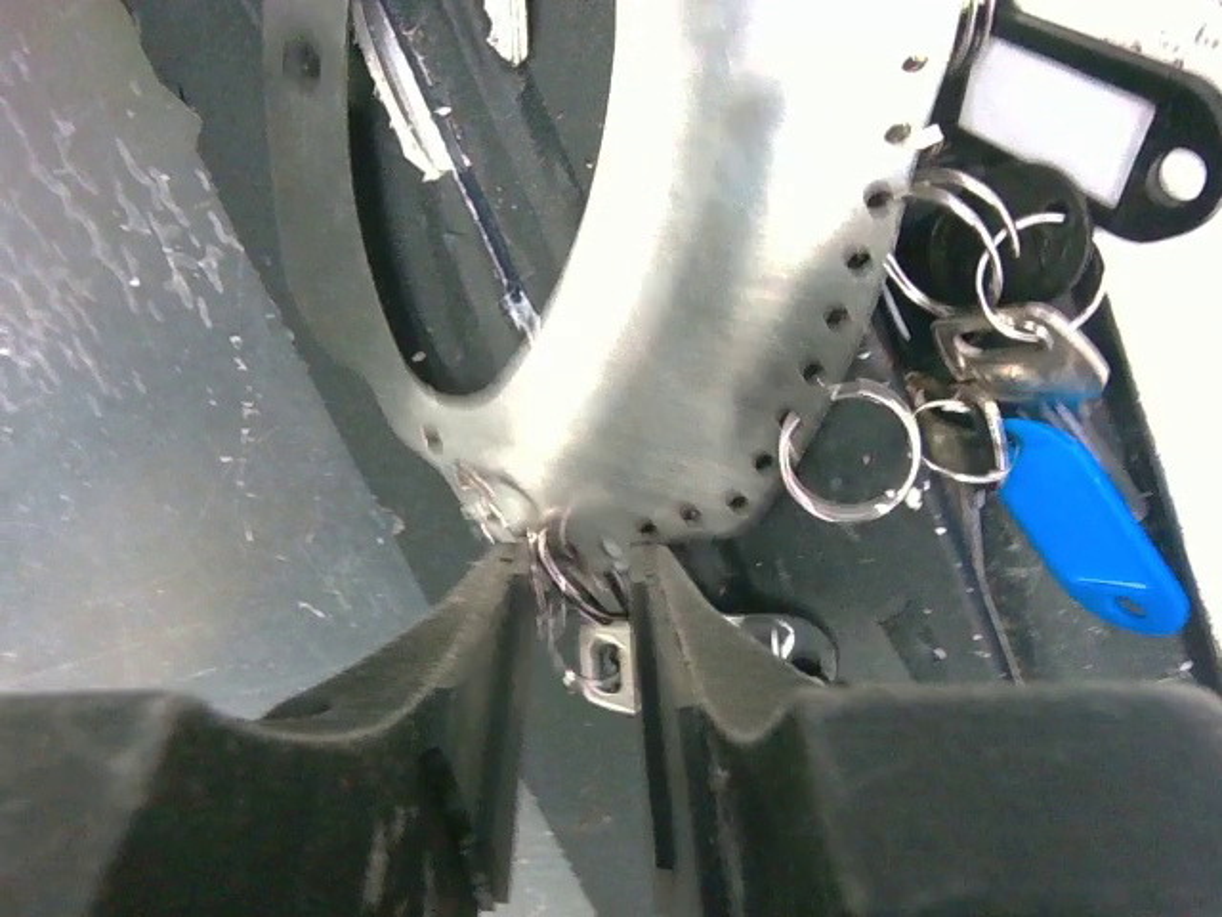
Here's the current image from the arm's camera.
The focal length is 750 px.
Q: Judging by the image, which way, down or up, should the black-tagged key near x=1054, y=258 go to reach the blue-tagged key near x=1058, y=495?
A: down
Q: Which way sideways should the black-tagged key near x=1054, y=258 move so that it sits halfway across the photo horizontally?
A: left
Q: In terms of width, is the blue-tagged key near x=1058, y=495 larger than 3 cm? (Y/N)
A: N
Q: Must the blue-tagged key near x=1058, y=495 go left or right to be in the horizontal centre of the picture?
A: left
